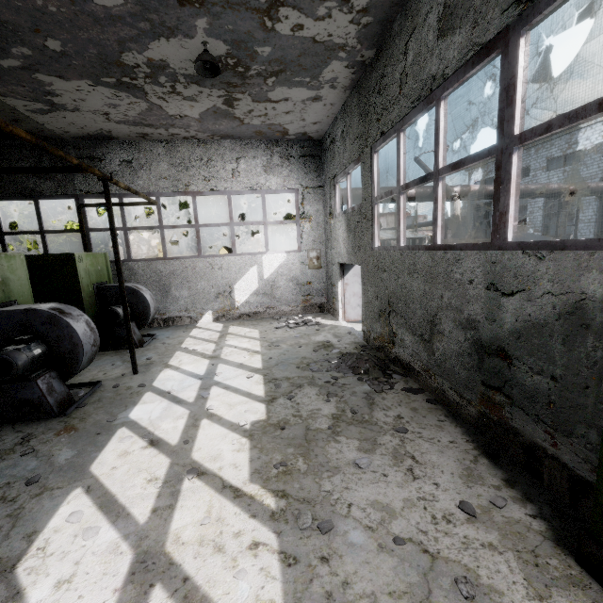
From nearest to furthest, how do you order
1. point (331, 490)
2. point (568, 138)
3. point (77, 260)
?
point (331, 490) < point (77, 260) < point (568, 138)

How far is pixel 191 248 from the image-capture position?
168 ft

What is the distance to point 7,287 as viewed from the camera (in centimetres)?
604

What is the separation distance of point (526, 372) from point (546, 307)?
2.69 feet

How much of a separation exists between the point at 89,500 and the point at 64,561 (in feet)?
2.45

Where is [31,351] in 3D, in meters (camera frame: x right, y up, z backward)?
(-4.77, -0.89, -5.33)

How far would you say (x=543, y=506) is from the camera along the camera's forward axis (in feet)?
10.3

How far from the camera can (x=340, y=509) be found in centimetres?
322

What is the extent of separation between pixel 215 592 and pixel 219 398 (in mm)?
3495

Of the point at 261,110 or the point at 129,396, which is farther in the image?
the point at 261,110

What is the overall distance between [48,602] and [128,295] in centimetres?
831

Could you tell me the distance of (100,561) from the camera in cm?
281

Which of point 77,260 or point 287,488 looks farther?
point 77,260

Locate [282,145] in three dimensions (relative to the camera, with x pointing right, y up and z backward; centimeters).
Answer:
(-75, 602, -1163)

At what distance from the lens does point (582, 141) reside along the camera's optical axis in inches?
945

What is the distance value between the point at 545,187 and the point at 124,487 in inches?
766

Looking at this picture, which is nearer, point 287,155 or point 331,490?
point 331,490

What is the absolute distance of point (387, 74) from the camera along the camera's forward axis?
6.14 meters

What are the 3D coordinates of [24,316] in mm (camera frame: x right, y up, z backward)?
(-5159, -272, -5605)

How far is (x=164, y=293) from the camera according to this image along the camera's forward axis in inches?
465

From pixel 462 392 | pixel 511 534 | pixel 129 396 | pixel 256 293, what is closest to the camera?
pixel 511 534

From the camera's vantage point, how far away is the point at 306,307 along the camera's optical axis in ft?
42.1

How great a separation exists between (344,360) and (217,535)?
4.76m
